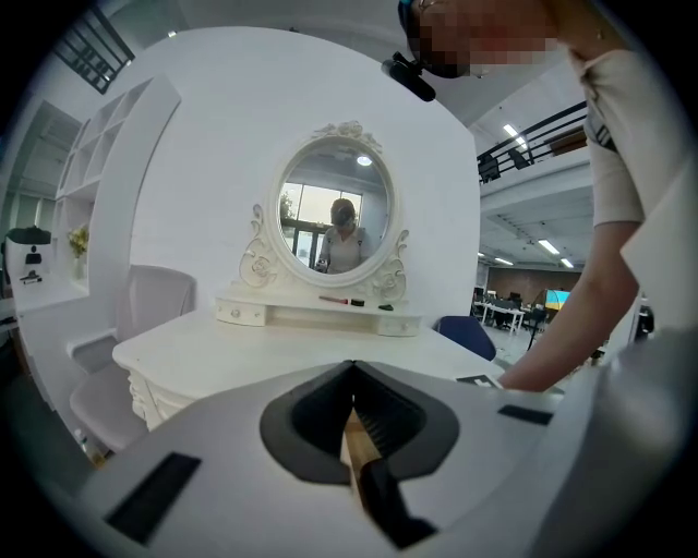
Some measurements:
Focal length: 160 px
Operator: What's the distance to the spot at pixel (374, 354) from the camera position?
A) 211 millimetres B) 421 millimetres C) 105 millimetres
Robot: B
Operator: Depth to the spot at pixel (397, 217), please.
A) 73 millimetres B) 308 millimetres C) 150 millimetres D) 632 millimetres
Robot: D
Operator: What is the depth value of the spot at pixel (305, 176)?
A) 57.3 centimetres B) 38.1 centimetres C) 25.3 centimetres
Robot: A
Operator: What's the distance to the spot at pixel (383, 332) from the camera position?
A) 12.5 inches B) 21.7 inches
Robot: B
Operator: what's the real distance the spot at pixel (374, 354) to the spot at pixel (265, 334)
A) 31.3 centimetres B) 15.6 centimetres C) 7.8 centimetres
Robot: A
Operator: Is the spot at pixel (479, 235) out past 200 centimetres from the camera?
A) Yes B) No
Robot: B
